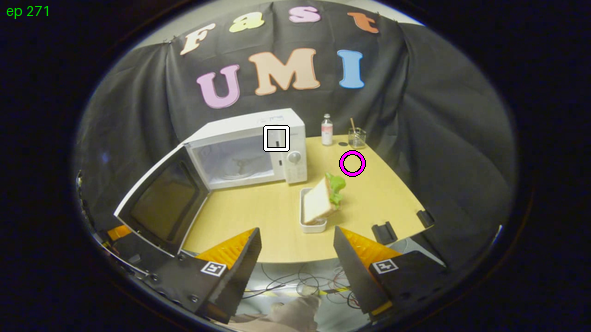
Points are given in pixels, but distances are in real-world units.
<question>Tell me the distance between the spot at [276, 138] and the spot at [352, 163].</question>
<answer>around 37.0 centimetres</answer>
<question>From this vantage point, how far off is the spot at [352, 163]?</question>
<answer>around 63.0 centimetres</answer>
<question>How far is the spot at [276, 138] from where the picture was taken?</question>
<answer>around 45.4 centimetres</answer>
